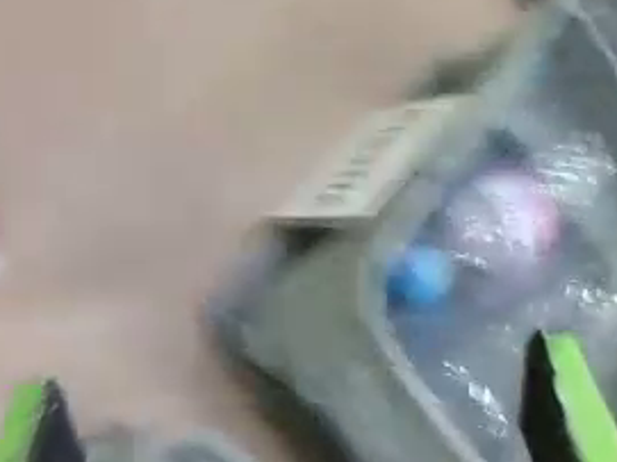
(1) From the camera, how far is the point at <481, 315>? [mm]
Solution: 489 mm.
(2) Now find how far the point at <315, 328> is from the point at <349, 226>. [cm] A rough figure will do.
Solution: 7 cm.
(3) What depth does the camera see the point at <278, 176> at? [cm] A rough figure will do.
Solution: 45 cm.
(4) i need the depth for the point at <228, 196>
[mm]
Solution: 433 mm.
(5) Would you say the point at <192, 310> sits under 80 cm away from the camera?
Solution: Yes.
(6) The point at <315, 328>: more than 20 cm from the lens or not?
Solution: Yes.
